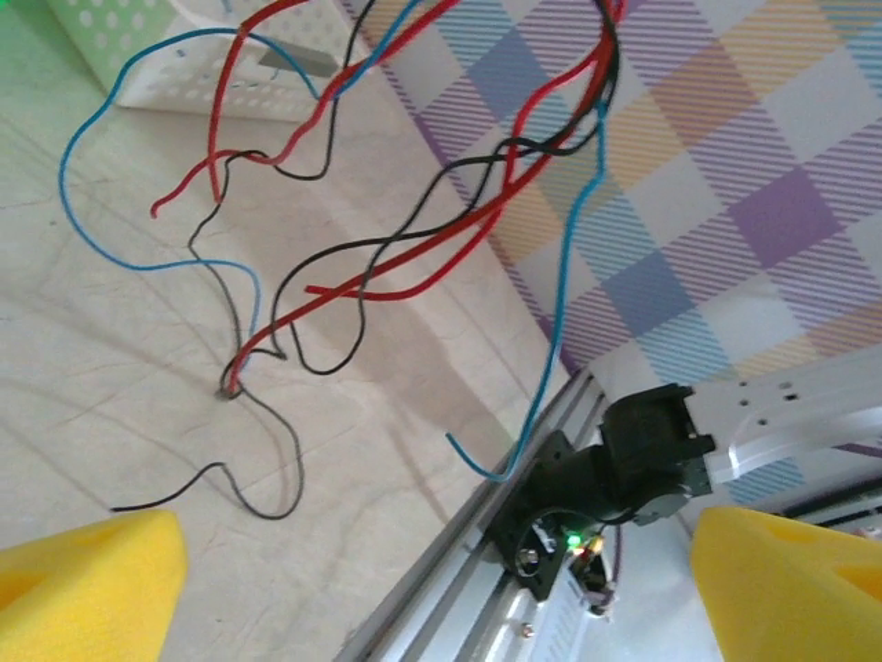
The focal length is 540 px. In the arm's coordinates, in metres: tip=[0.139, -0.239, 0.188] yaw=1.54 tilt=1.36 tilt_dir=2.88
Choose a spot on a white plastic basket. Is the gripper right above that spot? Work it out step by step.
White plastic basket: at (175, 79)
Going straight down, the gripper lands: below the picture
Error right in the picture: about -0.088 m
Error up in the picture: about 0.301 m
Picture right, in the arm's axes = (cos(yaw), sin(yaw)) = (cos(1.54), sin(1.54)) = (0.031, 1.000)
Picture up, in the arm's axes = (-sin(yaw), cos(yaw)) = (-1.000, 0.031)
Move = error right * picture right + error up * picture up = -0.088 * (0.031, 1.000) + 0.301 * (-1.000, 0.031) = (-0.304, -0.079) m
Target = tip + move = (0.139, -0.239) + (-0.304, -0.079) = (-0.165, -0.318) m
Distance to move = sqrt((-0.304)^2 + (-0.079)^2) = 0.314 m
Lined up (within 0.02 m)? 0.314 >= 0.02, so no
